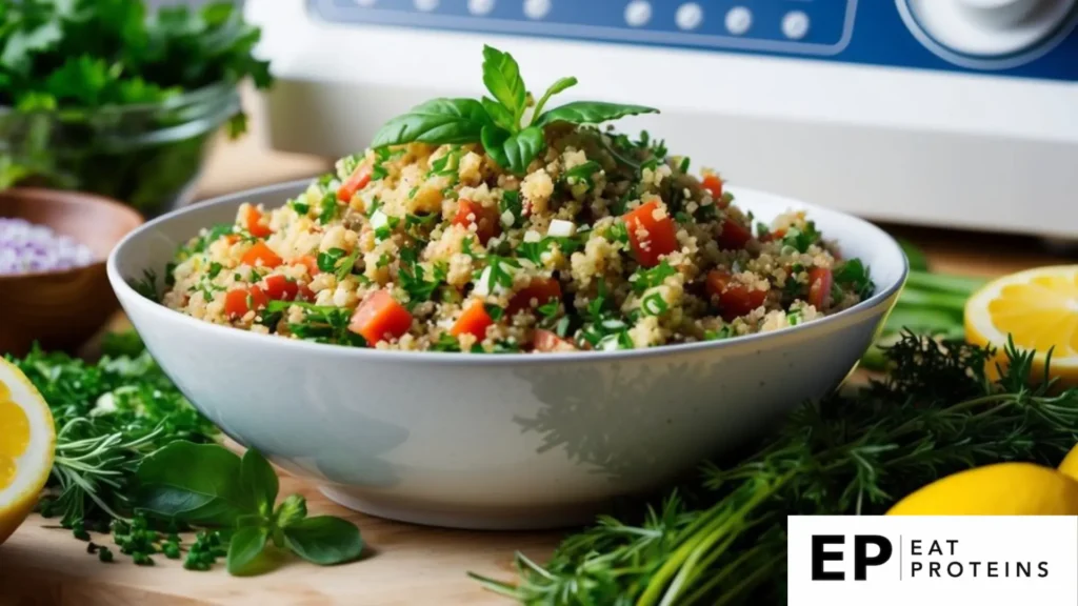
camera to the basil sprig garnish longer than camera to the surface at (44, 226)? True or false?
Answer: false
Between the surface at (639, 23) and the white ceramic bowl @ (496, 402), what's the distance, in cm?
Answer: 36.9 centimetres
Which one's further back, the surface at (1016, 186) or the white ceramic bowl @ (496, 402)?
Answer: the surface at (1016, 186)
